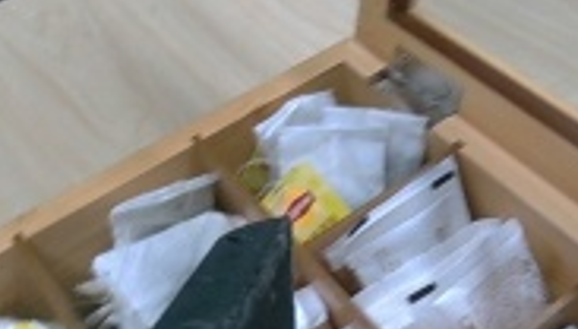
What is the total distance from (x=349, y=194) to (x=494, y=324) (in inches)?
2.81

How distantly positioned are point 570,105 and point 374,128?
0.071 metres

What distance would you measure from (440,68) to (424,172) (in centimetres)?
4.6

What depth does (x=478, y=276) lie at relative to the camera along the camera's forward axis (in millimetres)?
218

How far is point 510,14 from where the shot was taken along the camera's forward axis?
1.339ft

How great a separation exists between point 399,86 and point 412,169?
0.035 meters

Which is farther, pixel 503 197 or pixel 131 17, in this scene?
pixel 131 17

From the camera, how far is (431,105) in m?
0.259

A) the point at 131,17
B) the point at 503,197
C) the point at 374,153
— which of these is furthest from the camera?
the point at 131,17

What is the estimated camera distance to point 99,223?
0.260 m

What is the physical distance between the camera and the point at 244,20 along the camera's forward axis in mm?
450

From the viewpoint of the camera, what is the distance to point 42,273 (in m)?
0.242

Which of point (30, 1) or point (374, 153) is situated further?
point (30, 1)

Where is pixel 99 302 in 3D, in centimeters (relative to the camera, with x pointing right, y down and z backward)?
(-6.5, 4.9, -25.1)

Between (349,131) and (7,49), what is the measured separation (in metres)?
0.297

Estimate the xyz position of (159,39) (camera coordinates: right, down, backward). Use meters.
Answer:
(-0.077, -0.076, -0.451)

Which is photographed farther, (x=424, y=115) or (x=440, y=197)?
(x=424, y=115)

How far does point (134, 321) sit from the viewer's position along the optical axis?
218mm

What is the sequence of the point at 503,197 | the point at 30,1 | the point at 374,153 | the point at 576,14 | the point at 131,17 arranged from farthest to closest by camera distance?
the point at 30,1, the point at 131,17, the point at 576,14, the point at 374,153, the point at 503,197

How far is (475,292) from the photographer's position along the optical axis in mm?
217

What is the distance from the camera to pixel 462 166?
0.791 ft

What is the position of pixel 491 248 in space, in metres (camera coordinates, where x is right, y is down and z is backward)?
(0.068, 0.028, -0.221)

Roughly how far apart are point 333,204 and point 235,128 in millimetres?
51
